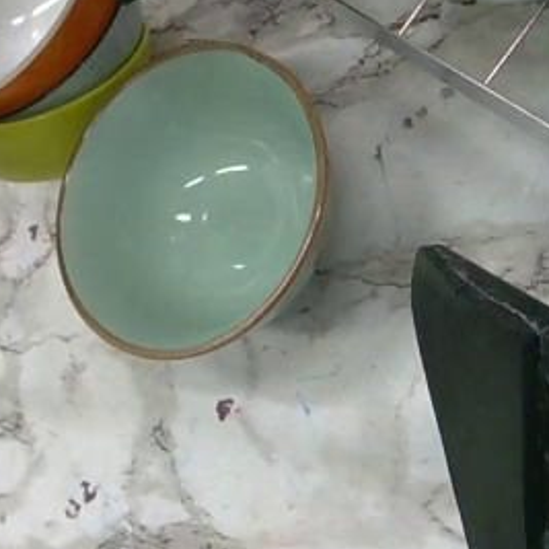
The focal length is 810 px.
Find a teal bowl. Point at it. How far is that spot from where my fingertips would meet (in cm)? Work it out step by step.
Where the fingertips would meet: pixel (171, 266), depth ≈ 14.9 cm
Teal bowl: pixel (194, 186), depth ≈ 35.3 cm
Ahead = object depth - fingertip depth = 35.3 - 14.9 = 20.4 cm
Right of the fingertips ≈ 0.2 cm
Down from the fingertips ≈ -0.8 cm
Distance = √(ahead² + right² + down²) = √(20.4² + 0.2² + (-0.8)²) = 20.4 cm
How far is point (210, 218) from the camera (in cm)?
35.9
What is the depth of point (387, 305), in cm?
30.5
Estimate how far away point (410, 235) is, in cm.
30.8
